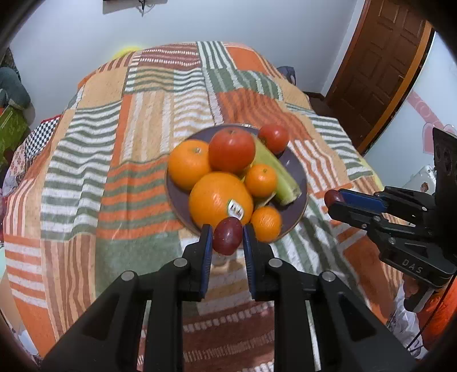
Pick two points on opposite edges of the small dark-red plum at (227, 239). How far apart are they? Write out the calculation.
Actual size: about 2.7 cm
Opposite edges: (226, 256), (229, 217)
Apparent size = sqrt((229 - 226)^2 + (256 - 217)^2) = 39 px
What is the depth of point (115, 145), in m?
0.25
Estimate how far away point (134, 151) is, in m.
0.24
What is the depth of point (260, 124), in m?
0.32
